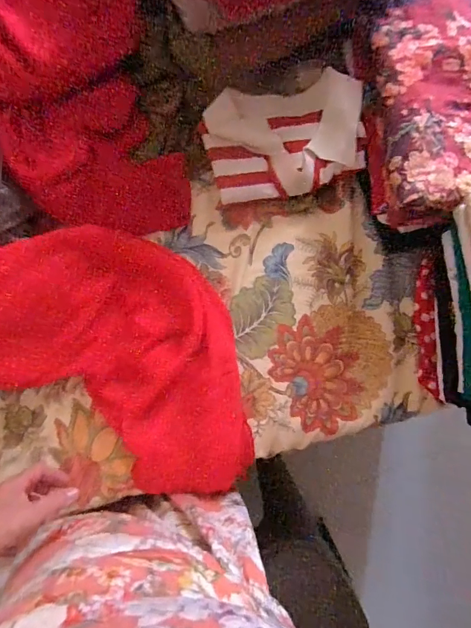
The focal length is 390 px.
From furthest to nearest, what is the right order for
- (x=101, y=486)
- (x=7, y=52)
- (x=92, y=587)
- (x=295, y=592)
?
(x=295, y=592)
(x=101, y=486)
(x=7, y=52)
(x=92, y=587)

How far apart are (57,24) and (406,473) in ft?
4.338

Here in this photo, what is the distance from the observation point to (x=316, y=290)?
609 millimetres

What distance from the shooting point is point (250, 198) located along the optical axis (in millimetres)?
591

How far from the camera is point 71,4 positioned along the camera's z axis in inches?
19.22

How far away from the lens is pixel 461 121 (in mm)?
528

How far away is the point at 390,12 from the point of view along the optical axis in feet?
1.693

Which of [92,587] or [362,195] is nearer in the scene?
[92,587]

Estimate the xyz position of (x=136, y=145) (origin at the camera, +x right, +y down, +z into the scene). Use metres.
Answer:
(-0.141, -0.239, 0.559)

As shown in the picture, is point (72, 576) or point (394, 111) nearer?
point (72, 576)

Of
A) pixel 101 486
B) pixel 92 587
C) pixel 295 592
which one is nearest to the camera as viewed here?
pixel 92 587

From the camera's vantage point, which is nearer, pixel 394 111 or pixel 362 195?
pixel 394 111

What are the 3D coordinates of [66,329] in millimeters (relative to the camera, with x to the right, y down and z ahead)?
(-241, 22, 560)

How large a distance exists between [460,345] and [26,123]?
0.635 meters

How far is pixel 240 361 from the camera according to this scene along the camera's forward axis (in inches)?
23.51

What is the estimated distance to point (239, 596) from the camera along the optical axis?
12.98 inches

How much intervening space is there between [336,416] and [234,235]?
1.044ft

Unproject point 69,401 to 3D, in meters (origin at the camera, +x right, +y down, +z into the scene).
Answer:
(-0.241, 0.128, 0.573)

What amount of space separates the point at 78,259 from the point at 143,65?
10.94 inches

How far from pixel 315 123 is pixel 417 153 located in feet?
0.502

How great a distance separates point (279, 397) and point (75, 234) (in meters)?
0.378

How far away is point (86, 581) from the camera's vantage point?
0.308m

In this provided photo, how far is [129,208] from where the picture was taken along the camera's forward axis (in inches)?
22.44
